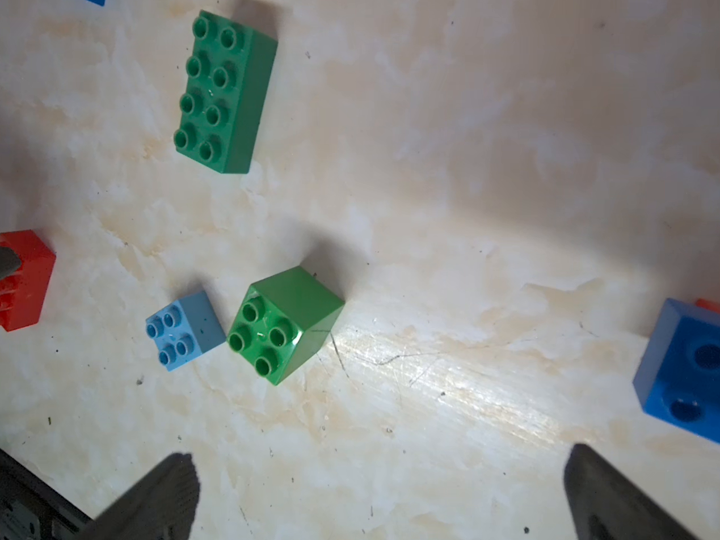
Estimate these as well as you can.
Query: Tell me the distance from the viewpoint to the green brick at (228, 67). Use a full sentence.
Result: The distance between the lens and the green brick at (228, 67) is 0.18 m.
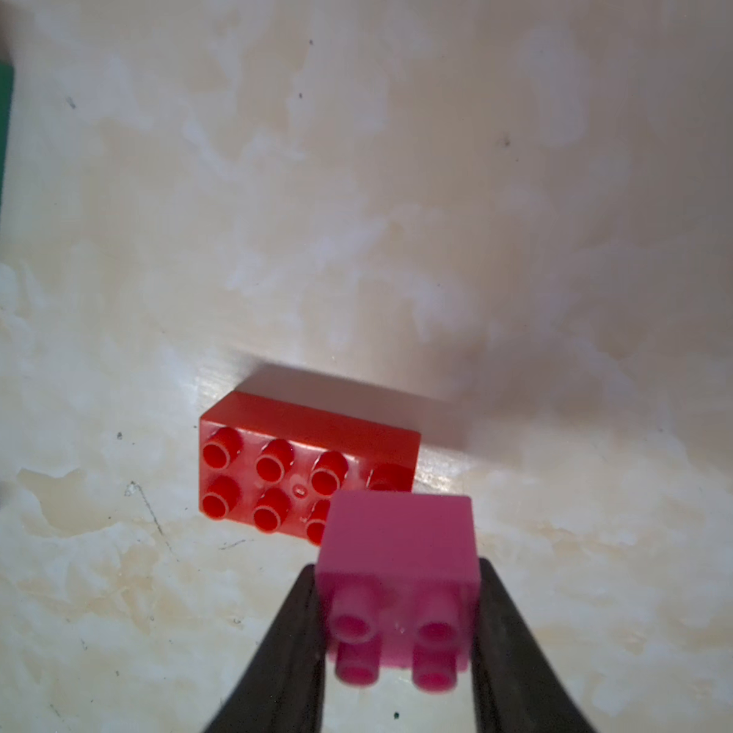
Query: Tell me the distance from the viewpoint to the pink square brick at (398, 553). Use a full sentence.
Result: The distance between the lens and the pink square brick at (398, 553) is 0.08 m.
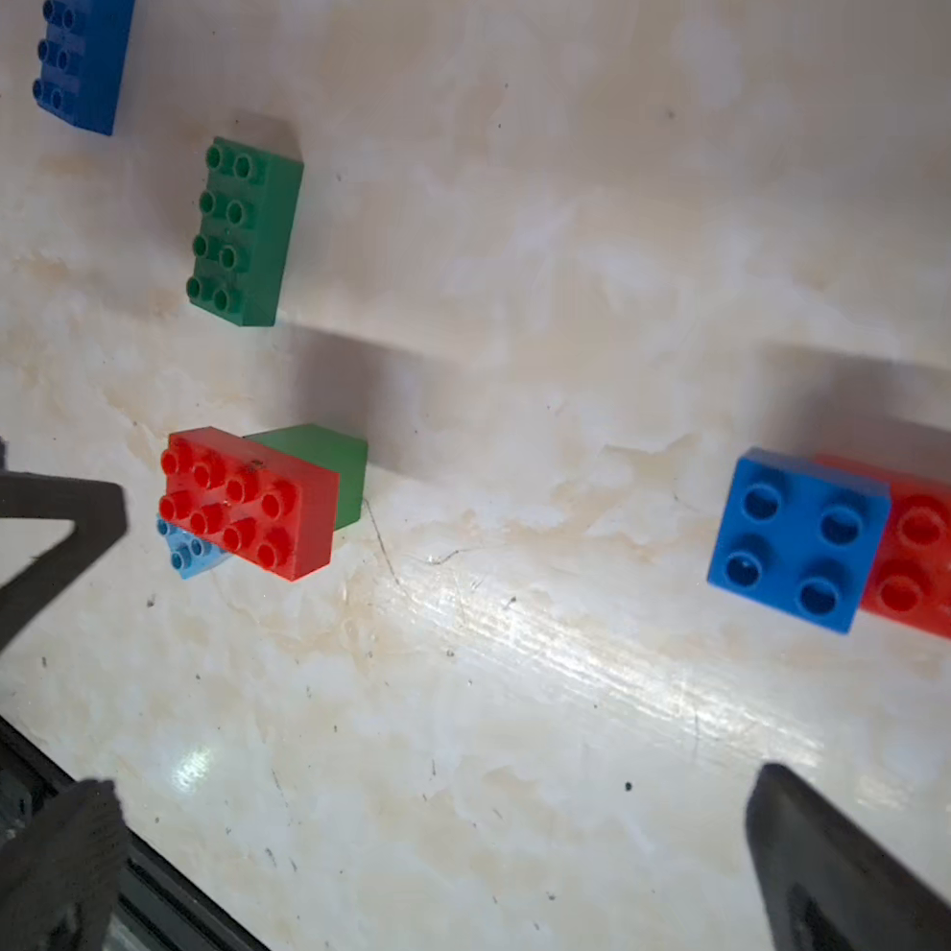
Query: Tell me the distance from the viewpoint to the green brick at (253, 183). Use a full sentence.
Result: The distance between the lens and the green brick at (253, 183) is 0.25 m.
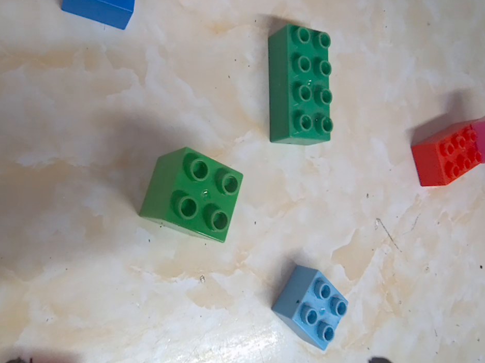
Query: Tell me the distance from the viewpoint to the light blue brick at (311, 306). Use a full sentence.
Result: The distance between the lens and the light blue brick at (311, 306) is 0.20 m.
